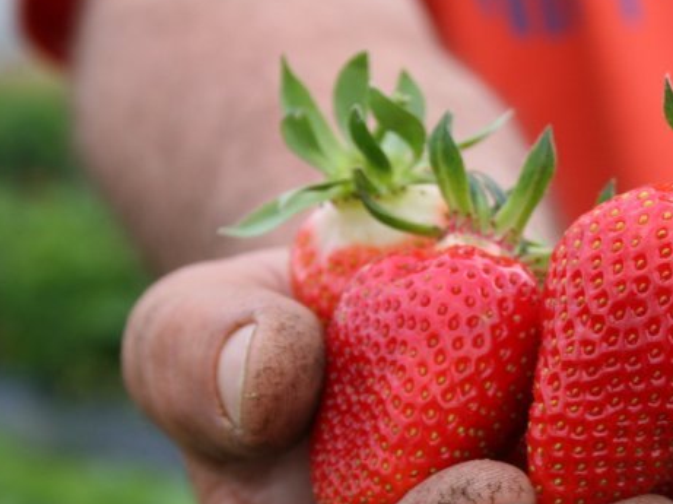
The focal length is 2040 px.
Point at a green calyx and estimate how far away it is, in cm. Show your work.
Pixel: (354, 148)
Edge pixels: (225, 230), (508, 116)
Apparent size = sqrt((508 - 225)^2 + (230 - 116)^2) = 305 px
Physical size: about 4.5 cm
Depth = focal length * physical size / apparent size = 2040 * 4.5 / 305 = 30.1 cm
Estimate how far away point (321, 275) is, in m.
0.309
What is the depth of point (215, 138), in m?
0.396
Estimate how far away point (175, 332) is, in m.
0.305
